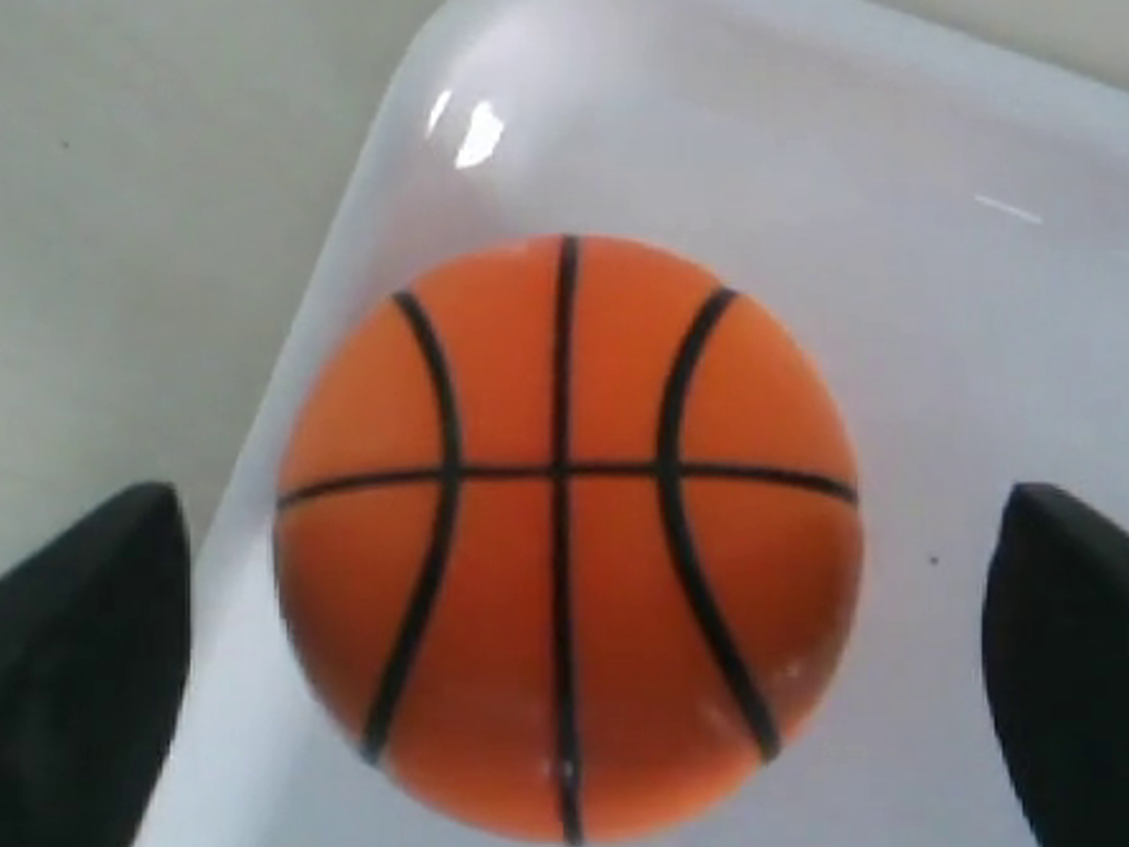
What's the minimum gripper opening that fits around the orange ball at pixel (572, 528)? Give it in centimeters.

roughly 5.3 cm

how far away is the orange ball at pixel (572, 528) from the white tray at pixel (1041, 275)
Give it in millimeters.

roughly 72 mm

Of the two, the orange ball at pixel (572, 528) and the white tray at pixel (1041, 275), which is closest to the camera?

the orange ball

